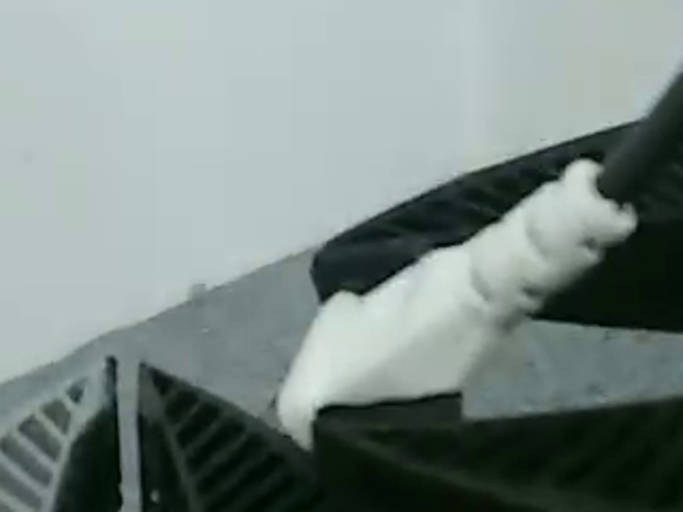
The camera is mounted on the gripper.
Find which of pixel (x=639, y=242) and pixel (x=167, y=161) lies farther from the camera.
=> pixel (x=167, y=161)
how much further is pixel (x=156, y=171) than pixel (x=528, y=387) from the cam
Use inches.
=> approx. 3.7 inches
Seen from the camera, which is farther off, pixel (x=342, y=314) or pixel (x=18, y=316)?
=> pixel (x=18, y=316)
